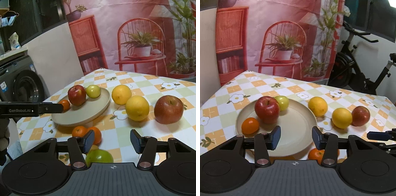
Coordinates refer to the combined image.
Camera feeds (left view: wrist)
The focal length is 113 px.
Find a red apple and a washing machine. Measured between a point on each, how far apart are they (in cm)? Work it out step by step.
Red apple: pixel (76, 97), depth: about 33.2 cm
Washing machine: pixel (19, 84), depth: about 83.9 cm
Gap across the image: about 85.4 cm
Depth gap = 83.9 - 33.2 = 50.7 cm
Distance = sqrt(gap across the image^2 + depth gap^2) = sqrt(85.4^2 + 50.7^2) = 99.3 cm
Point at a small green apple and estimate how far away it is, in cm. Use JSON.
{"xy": [93, 91], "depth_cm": 36.1}
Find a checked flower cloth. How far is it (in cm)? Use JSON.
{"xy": [192, 120], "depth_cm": 21.4}
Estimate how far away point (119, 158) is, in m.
0.191
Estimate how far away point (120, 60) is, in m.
0.872
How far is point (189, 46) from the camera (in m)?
0.776
